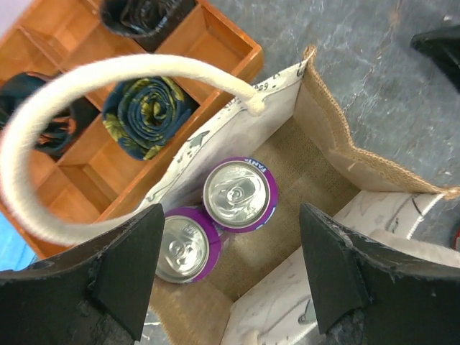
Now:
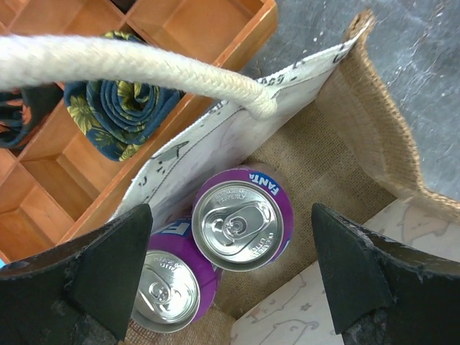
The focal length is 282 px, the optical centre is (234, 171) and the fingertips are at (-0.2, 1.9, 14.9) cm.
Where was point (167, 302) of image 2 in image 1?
[182, 257]
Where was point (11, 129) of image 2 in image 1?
[53, 140]
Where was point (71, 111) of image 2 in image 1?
[106, 124]
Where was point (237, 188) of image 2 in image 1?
[236, 167]
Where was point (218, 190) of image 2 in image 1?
[224, 169]
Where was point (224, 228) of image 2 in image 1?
[227, 196]
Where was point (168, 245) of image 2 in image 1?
[185, 214]
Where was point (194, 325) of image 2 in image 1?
[201, 289]
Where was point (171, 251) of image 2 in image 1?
[187, 217]
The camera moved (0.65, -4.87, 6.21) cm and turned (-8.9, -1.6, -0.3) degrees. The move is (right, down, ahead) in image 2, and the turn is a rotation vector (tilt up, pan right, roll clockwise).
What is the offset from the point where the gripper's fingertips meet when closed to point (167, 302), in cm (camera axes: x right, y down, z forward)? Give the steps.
Match in image 1: (182, 257)
Lens distortion: small
Corrected for the turn = (182, 257) rotated by (8.9, 1.6, 0.3) degrees = (191, 210)
Parallax in y = 210 - 302 = -92 px
Pixels from centre = 210 - 171 = 39 px
Depth = (focal length * move down - pixels from centre * move ahead) / parallax = (282 * (-4.87) - 39 * 6.21) / (-92) = (-1373.34 - 242.19) / (-92) = -1615.53 / (-92) = 17.6 cm
Right of the camera = (x - centre x) * depth / focal length = (167 - 234) * 17.6 / 282 = -4.2 cm
Down from the camera = (y - centre y) * depth / focal length = (302 - 171) * 17.6 / 282 = 8.2 cm
Offset = (right, down, depth) - fingertips = (-4.2, 8.2, 17.6) - (-0.2, 1.9, 14.9) = (-4.0, 6.3, 2.7) cm
Between the fingers? no
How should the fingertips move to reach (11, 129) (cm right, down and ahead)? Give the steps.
Match in image 1: (53, 140)
Lens distortion: small
Corrected for the turn = (53, 140) rotated by (8.9, 1.6, 0.3) degrees = (59, 95)
Parallax in x = 59 - 11 = 48 px
Pixels from centre = 59 - 234 = -175 px
Depth = (focal length * move right - pixels from centre * move ahead) / parallax = (282 * 0.65 - (-175) * 6.21) / 48 = (183.3 - (-1086.75)) / 48 = 1270.05 / 48 = 26.5 cm
Right of the camera: about -21.3 cm
Down from the camera: about -4.0 cm
Offset = (right, down, depth) - fingertips = (-21.3, -4.0, 26.5) - (-0.2, 1.9, 14.9) = (-21.1, -5.9, 11.6) cm
Between the fingers? no
